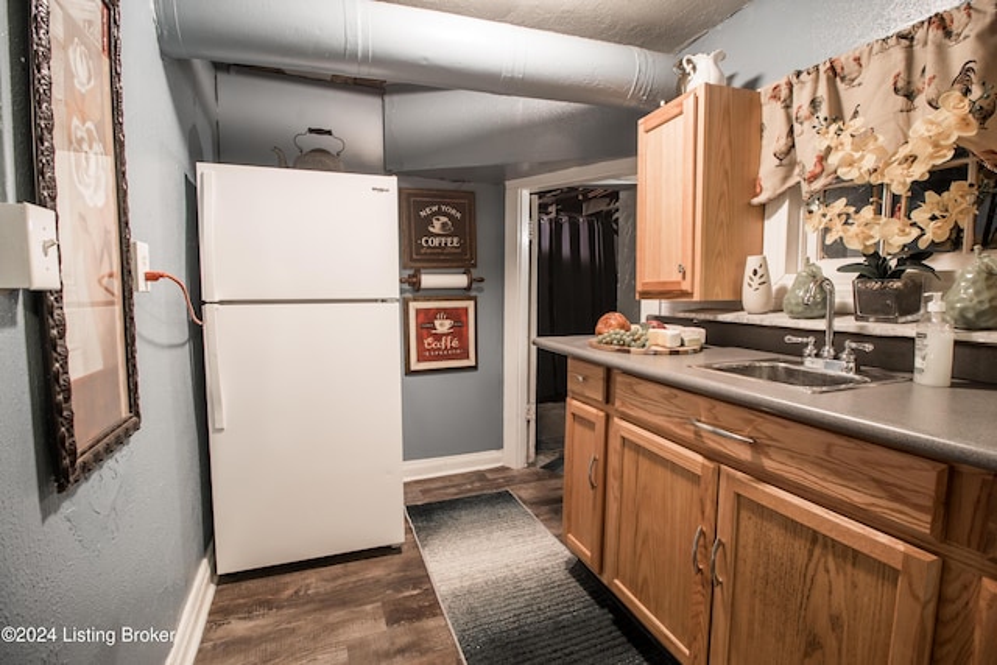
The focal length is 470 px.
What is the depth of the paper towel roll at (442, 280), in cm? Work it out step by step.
Edges: (419, 281), (471, 281)
True size ≈ 32.4 cm
Size in pixels = 471 - 419 = 52 px
Depth = focal length · true size / size in pixels = 470 · 32.4 / 52 = 292.8 cm
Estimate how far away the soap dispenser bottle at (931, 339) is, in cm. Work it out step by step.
Edges: (937, 292), (931, 386)
True size ≈ 22.3 cm
Size in pixels = √((937 - 931)² + (386 - 292)²) = 94 px
Depth = focal length · true size / size in pixels = 470 · 22.3 / 94 = 111.5 cm
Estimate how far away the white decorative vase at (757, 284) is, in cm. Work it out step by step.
Edges: (757, 254), (757, 314)
True size ≈ 22.3 cm
Size in pixels = 314 - 254 = 60 px
Depth = focal length · true size / size in pixels = 470 · 22.3 / 60 = 174.7 cm
